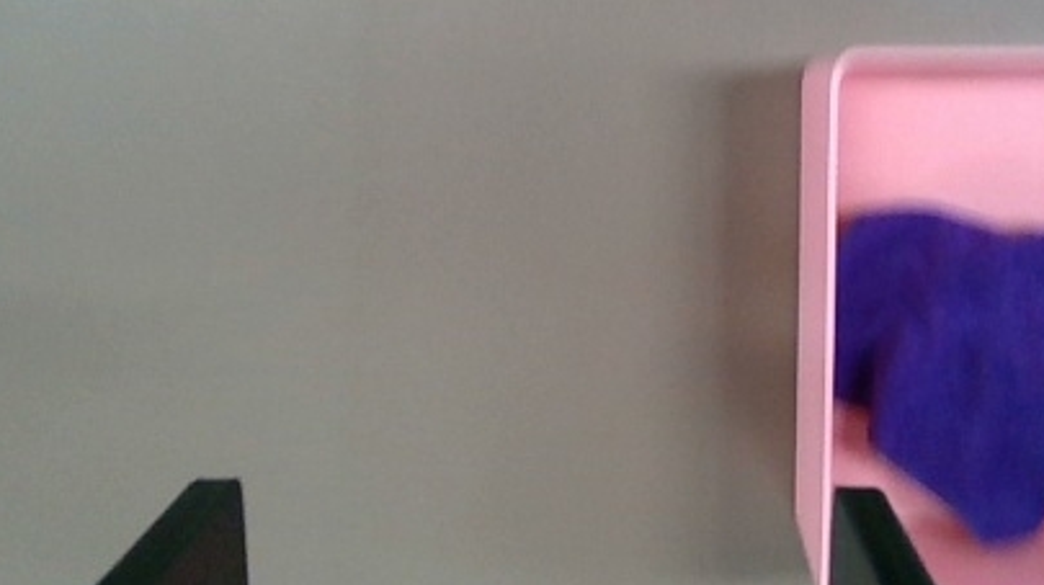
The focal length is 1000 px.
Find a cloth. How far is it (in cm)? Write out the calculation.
Pixel: (962, 372)
Opposite edges: (940, 501), (983, 223)
Size in the image = √((983 − 940)² + (501 − 223)²) = 281 px
True size ≈ 17.5 cm
Distance = focal length × true size / size in the image = 1000 × 17.5 / 281 = 62.3 cm
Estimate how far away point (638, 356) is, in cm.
62.9
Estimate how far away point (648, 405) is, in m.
0.634
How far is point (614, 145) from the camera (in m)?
0.609
